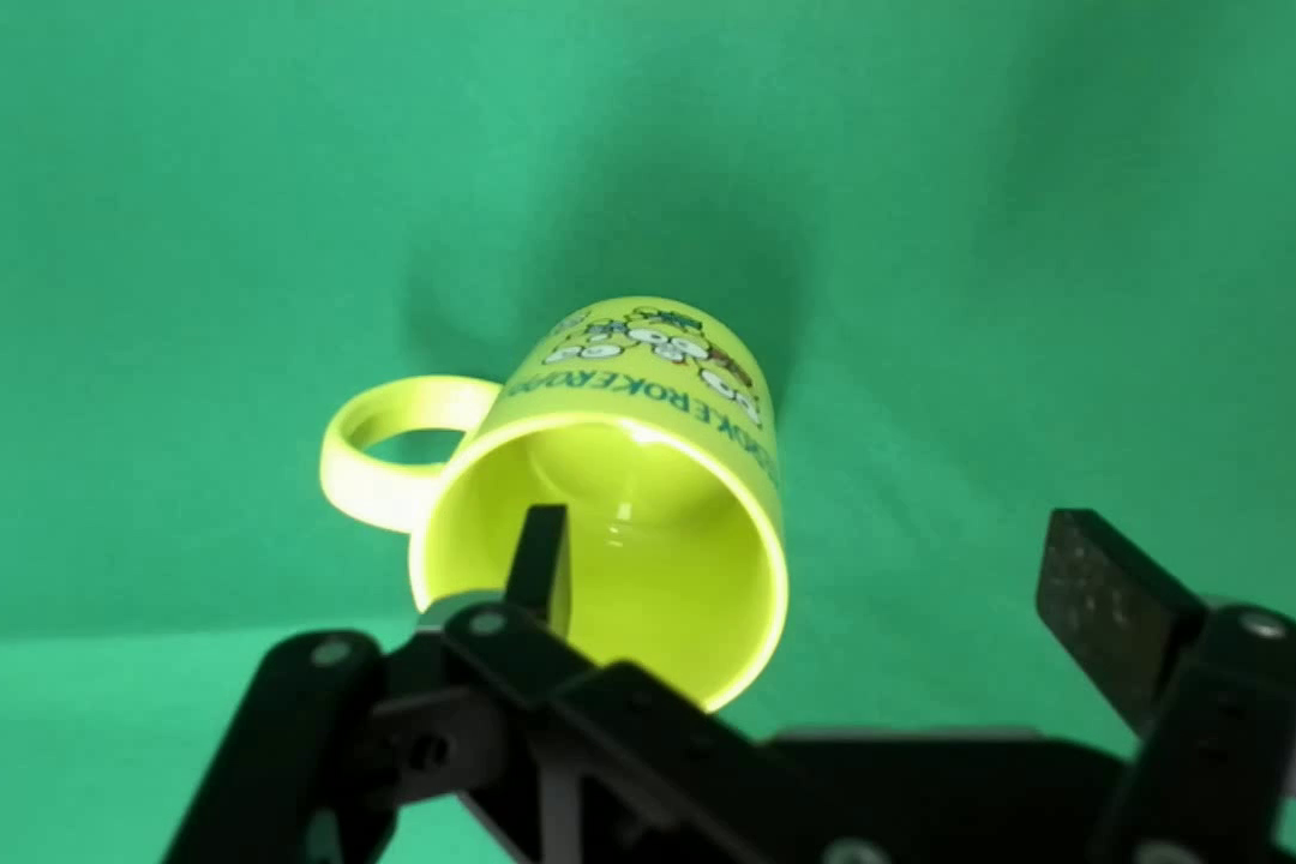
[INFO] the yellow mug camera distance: 184 millimeters
